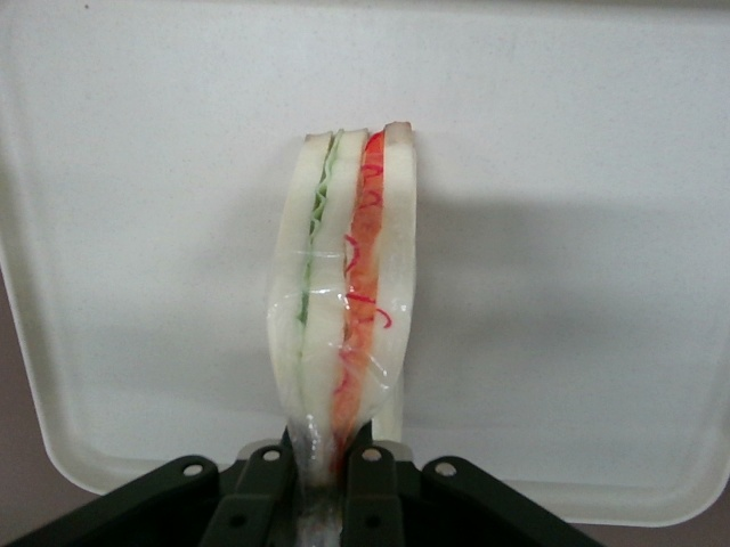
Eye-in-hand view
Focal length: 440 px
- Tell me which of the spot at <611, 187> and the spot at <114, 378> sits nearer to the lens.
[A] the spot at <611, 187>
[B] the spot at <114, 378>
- [A]
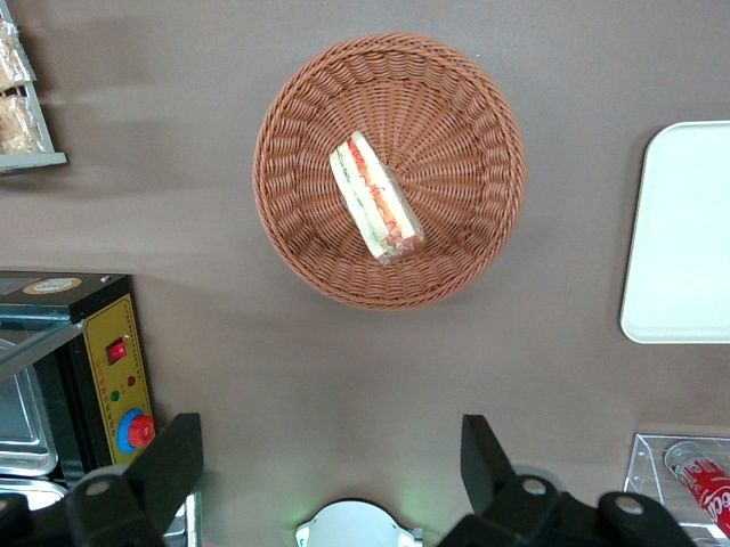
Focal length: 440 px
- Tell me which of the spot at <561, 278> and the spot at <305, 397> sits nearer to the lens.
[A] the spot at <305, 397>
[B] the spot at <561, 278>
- [B]
